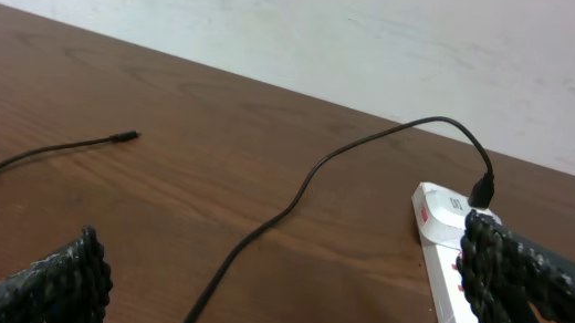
can u tell if the socket @ (x=443, y=263) is left or right of gripper Right
Along the tool's pointing axis, how far past the tip is the socket @ (x=443, y=263) in centimeters? 16.3 centimetres
What is the vertical displacement of the socket @ (x=443, y=263) from the gripper axis in the end effector's frame in centimeters? Down: 16.3 centimetres
